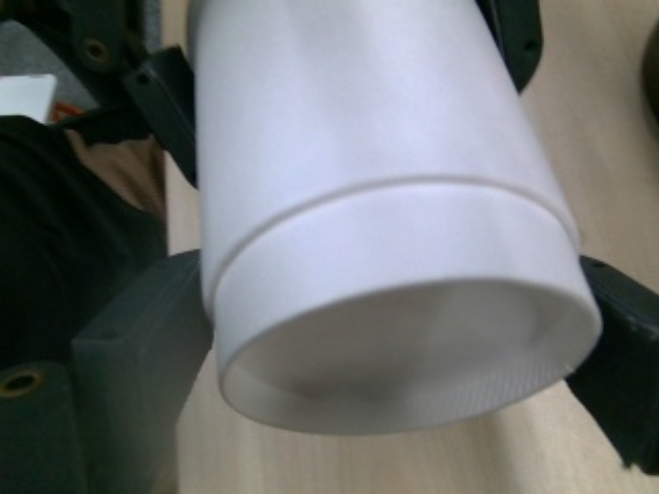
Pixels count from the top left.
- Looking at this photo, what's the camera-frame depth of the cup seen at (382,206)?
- 5.5 cm
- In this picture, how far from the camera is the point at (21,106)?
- 87.0 cm
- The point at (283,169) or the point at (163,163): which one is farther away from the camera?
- the point at (163,163)
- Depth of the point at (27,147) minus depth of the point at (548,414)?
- 12.2 cm
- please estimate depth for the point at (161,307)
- 6.7 cm
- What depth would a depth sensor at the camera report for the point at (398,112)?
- 6.2 cm
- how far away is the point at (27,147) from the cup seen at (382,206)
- 28.2 cm
